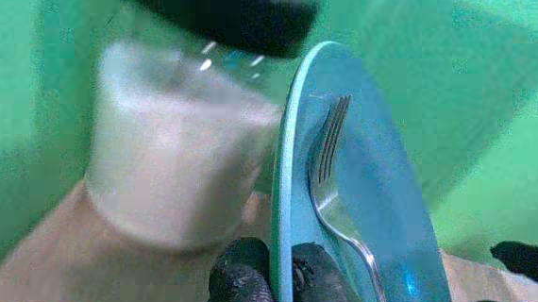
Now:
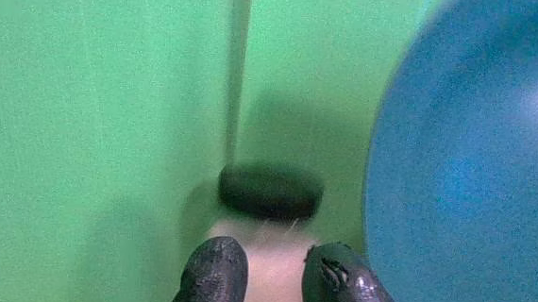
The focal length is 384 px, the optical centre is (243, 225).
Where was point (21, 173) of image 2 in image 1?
out of view
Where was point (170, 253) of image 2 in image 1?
[38, 86]
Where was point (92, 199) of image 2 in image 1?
out of view
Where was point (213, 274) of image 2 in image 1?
on the gripper
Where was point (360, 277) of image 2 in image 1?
on the gripper
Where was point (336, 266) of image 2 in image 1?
on the gripper
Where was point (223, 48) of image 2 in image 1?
out of view
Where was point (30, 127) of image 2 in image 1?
out of view
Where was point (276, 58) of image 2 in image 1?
out of view
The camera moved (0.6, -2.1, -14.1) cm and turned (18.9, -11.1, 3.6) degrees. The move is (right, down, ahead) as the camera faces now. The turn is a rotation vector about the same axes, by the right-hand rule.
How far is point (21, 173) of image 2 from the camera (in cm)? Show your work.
In image 1: out of view, so can't triangulate
Depth: about 16.7 cm
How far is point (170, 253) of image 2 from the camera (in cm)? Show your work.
In image 1: (38, 86)
Lens distortion: small
With the camera's turn undone = (38, 86) rotated by (-18.9, 11.1, -3.6) degrees = (130, 233)
Parallax in x = 130 - 170 = -40 px
Pixels from centre = 130 - 243 = -113 px
Depth = (focal length * move right - pixels from centre * move ahead) / parallax = (384 * 0.6 - (-113) * (-14.1)) / (-40) = (230.4 - 1593.3) / (-40) = -1362.9 / (-40) = 34.1 cm
